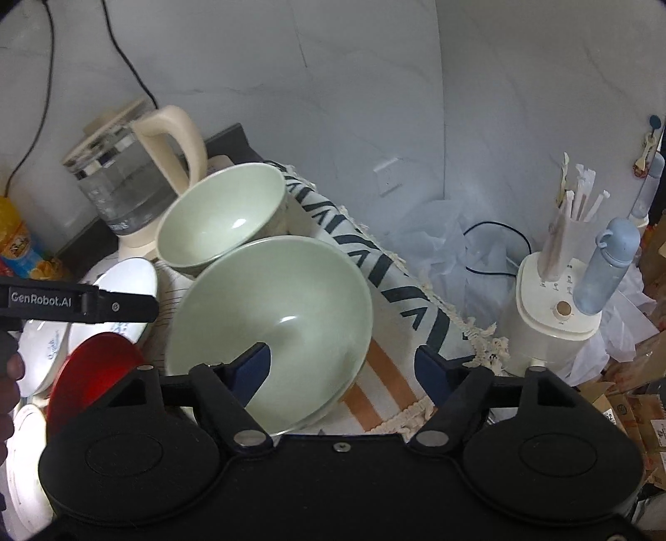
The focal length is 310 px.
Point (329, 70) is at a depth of 537 millimeters.
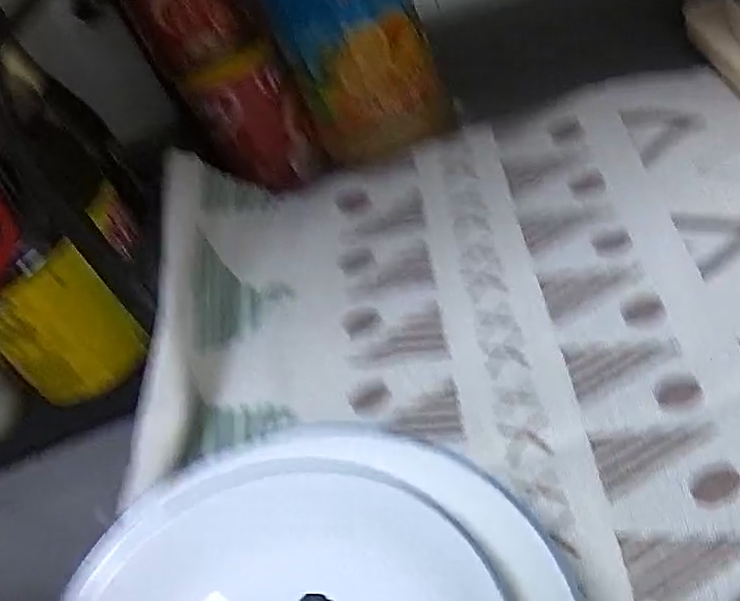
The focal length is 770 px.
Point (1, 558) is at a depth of 367 millimeters.
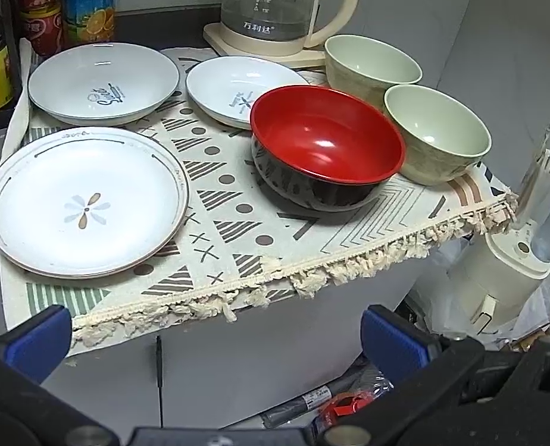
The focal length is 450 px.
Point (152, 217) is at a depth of 413 millimeters.
